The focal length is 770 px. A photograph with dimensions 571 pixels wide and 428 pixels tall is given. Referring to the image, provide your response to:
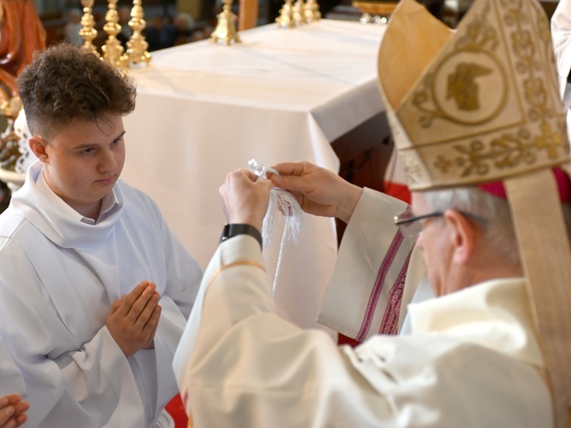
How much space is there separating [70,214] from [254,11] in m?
3.47

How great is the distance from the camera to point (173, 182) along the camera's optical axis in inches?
129

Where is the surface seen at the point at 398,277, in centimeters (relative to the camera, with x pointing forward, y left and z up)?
(212, -31, -17)

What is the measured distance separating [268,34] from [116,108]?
114 inches

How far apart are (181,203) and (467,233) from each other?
2120mm

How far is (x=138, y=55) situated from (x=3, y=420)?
2.39 metres

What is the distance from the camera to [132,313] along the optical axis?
2168mm

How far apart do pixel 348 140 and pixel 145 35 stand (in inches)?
200

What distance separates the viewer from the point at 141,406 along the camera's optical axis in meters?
2.27

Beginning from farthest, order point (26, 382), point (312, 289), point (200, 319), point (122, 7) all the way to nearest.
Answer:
point (122, 7) → point (312, 289) → point (26, 382) → point (200, 319)

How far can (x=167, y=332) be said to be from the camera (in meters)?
2.39

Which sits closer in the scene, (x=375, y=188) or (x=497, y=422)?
(x=497, y=422)

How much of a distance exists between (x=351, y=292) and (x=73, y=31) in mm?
6015

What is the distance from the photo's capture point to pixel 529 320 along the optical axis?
4.25ft

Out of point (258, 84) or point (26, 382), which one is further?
point (258, 84)

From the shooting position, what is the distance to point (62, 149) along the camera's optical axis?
7.13 feet

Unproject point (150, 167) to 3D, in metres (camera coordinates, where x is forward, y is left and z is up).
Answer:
(3.30, 0.58, 0.20)

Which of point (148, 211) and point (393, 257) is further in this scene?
point (148, 211)

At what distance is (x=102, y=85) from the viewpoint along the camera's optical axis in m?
2.22

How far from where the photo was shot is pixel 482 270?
135 cm

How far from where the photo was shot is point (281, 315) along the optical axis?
3.26m

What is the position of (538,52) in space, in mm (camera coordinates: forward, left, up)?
(1335, -438, 279)

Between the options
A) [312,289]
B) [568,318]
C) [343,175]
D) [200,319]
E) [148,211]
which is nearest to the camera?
[568,318]
